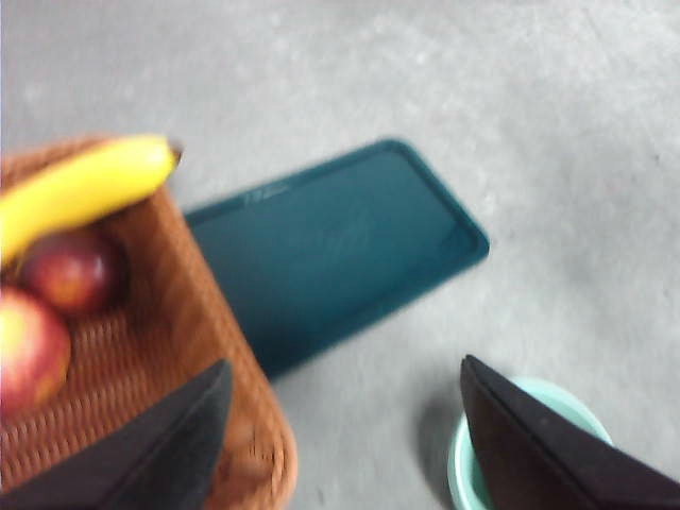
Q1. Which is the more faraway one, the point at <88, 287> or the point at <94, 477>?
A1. The point at <88, 287>.

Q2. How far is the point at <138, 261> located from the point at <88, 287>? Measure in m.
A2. 0.067 m.

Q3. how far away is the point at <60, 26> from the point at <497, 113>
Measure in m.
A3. 0.483 m.

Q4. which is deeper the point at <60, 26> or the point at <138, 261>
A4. The point at <60, 26>.

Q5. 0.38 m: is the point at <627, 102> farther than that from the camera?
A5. Yes.

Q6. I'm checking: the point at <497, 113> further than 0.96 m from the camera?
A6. No.

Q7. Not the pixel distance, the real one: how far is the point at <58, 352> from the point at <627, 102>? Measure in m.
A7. 0.691 m.

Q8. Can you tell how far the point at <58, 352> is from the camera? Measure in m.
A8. 0.288 m.

